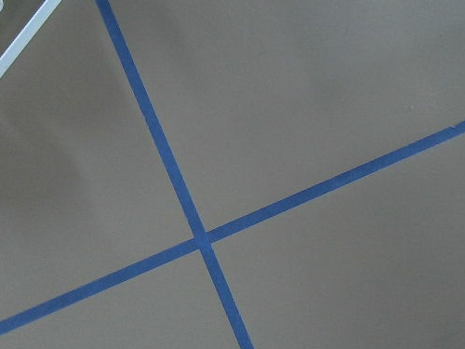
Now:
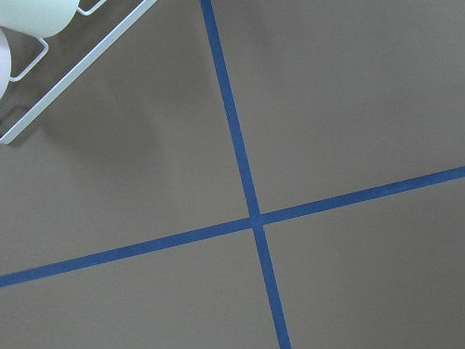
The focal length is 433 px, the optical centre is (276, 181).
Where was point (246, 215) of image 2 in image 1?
[190, 236]
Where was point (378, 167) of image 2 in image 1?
[324, 159]
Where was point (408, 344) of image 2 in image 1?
[389, 342]
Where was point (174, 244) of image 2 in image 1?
[114, 283]
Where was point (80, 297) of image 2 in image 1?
out of view
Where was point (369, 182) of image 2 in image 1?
[318, 177]
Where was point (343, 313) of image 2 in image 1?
[314, 322]
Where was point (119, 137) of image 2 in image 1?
[31, 174]
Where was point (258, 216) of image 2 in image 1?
[203, 235]
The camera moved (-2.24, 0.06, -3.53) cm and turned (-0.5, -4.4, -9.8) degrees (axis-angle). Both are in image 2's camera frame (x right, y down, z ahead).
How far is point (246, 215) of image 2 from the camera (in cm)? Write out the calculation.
Same point in image 1: (190, 236)
Lens distortion: small
Without the rotation = (190, 236) rotated by (0.5, 4.4, 9.8) degrees = (216, 219)
Disparity in x = 216 - 246 = -30 px
Pixels from centre = 216 - 276 = -60 px
Depth = (focal length · move right - pixels from centre · move ahead) / disparity = (433 · (-2.24) - (-60) · (-3.53)) / (-30) = (-969.92 - 211.8) / (-30) = -1181.72 / (-30) = 39.4 cm
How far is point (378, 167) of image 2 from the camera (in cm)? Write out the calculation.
Same point in image 1: (324, 159)
Lens distortion: small
Without the rotation = (324, 159) rotated by (0.5, 4.4, 9.8) degrees = (361, 166)
Disparity in x = 361 - 378 = -17 px
Pixels from centre = 361 - 276 = 85 px
Depth = (focal length · move right - pixels from centre · move ahead) / disparity = (433 · (-2.24) - 85 · (-3.53)) / (-17) = (-969.92 - (-300.05)) / (-17) = -669.87 / (-17) = 39.4 cm
